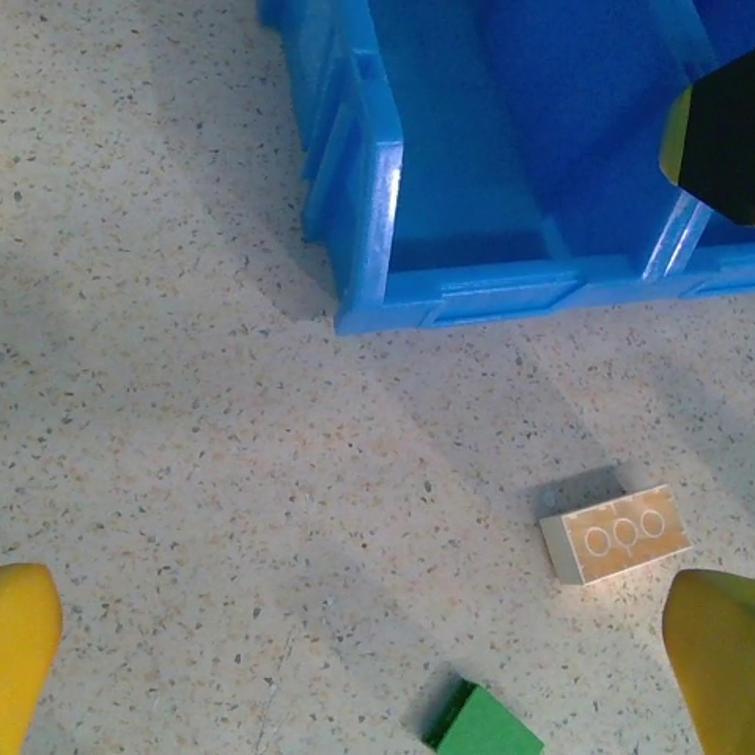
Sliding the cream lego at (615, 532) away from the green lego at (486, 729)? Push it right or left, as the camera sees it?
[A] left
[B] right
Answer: B
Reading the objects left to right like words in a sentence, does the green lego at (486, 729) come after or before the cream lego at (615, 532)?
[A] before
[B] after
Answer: A
